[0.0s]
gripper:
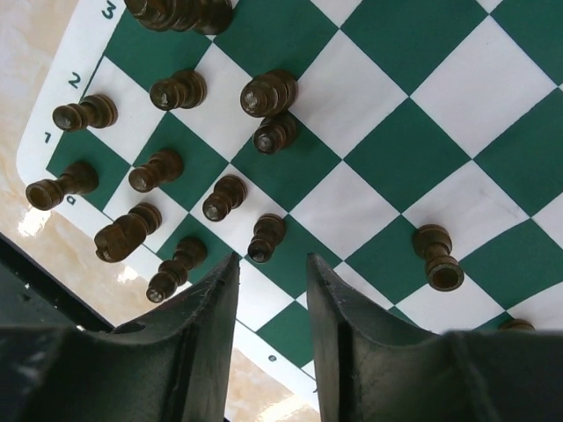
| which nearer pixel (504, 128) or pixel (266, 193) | pixel (504, 128) |
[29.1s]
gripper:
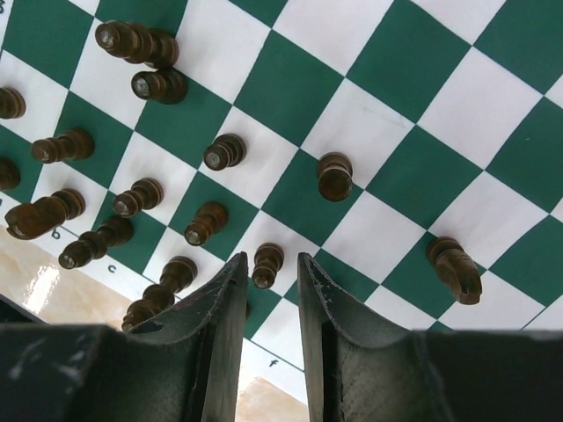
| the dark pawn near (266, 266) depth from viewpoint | 16 cm |
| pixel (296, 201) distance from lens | 17 cm |
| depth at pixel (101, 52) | 16 cm |
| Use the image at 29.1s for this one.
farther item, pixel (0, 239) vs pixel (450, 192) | pixel (0, 239) |
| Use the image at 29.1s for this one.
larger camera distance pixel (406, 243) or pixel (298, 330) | pixel (298, 330) |
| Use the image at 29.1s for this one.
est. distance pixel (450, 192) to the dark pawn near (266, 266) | 9 cm |
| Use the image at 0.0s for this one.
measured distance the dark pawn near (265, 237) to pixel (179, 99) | 7 cm |
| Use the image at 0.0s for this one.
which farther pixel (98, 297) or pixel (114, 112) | pixel (98, 297) |
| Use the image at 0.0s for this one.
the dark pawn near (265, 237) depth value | 15 cm |
